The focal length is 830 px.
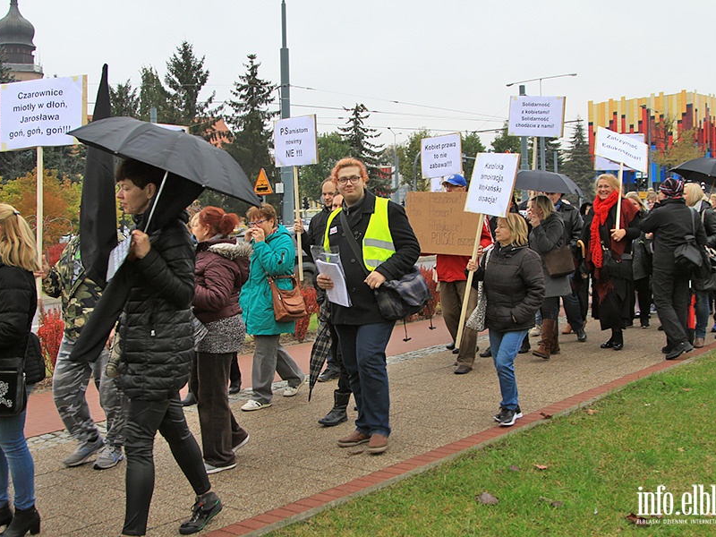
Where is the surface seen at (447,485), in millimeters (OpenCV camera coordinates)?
(548, 1323, 5060)

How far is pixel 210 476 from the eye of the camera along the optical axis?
222 inches

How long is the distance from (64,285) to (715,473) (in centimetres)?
462

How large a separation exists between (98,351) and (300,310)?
3936 mm

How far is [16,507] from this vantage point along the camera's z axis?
15.1 ft

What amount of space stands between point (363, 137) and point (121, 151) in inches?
2221

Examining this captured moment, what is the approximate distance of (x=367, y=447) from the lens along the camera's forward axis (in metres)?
6.02

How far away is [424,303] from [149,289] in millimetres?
2358

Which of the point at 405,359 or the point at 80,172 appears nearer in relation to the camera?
the point at 405,359

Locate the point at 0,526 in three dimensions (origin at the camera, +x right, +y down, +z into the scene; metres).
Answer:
(-2.03, 1.46, 4.76)

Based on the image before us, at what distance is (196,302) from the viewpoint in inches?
224

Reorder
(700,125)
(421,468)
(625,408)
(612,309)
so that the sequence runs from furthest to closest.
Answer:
(700,125) > (612,309) > (625,408) > (421,468)

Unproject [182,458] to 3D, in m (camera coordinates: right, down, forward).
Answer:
(-0.94, 1.02, 4.49)

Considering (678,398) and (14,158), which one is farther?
(14,158)

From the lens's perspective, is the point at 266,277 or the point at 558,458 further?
the point at 266,277

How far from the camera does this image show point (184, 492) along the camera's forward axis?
5.32m

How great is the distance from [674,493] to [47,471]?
13.8 feet

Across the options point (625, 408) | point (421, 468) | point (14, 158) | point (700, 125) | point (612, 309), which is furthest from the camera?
point (700, 125)

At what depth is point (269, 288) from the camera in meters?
7.95

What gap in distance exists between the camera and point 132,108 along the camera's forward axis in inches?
2552

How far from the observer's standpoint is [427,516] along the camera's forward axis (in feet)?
15.0

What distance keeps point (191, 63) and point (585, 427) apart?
6359cm

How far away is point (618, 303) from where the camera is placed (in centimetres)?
1037
